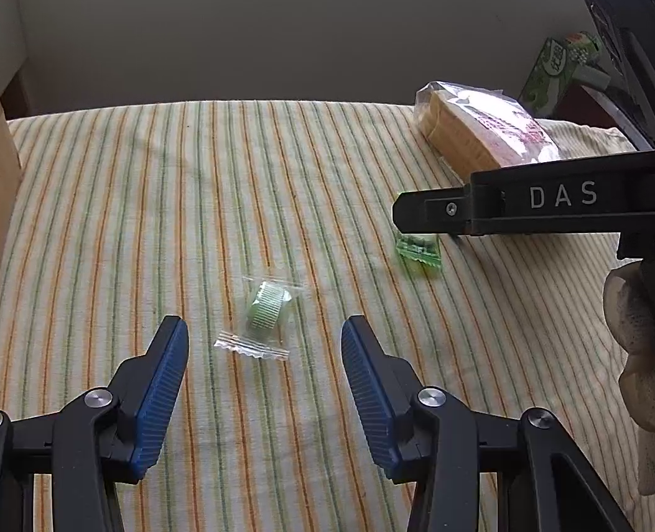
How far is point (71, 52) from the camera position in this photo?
459 mm

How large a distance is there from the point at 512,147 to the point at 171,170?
0.634ft

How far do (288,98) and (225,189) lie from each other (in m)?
0.58

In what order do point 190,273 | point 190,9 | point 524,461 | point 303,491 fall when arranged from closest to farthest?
1. point 524,461
2. point 303,491
3. point 190,273
4. point 190,9

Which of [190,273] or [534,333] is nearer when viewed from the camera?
[190,273]

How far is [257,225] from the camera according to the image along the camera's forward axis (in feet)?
0.57

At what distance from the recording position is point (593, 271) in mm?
220

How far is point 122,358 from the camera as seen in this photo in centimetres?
12.4

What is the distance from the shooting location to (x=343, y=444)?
0.13 metres

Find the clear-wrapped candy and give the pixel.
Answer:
[264, 311]

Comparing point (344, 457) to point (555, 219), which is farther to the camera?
point (344, 457)

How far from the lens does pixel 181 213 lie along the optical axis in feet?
0.55

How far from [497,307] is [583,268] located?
9.7 cm

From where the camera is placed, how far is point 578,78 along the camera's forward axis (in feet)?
2.22

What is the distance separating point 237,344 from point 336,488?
0.07 m

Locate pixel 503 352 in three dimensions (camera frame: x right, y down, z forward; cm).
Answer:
(8.6, 4.2, 16.8)

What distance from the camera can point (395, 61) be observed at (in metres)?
0.68

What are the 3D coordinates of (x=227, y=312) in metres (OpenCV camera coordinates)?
(-0.039, 0.019, 0.146)
